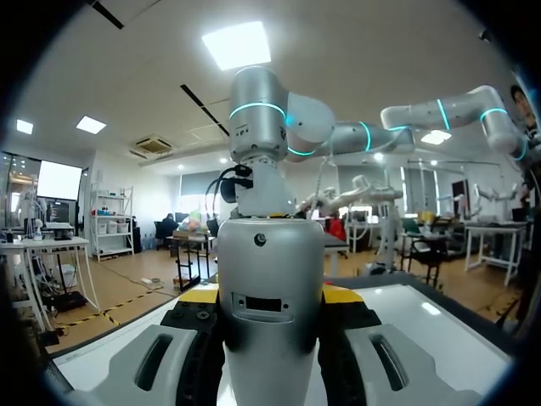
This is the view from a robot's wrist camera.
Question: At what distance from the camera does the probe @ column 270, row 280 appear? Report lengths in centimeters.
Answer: about 7.2 centimeters

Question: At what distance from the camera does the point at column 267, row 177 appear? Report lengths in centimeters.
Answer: about 24.7 centimeters

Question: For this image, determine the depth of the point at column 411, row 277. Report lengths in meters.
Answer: about 0.398 meters

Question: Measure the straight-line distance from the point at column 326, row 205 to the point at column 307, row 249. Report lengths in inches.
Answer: about 56.1 inches

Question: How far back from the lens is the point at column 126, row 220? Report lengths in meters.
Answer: about 3.609 meters

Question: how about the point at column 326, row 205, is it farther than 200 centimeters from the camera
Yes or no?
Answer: no

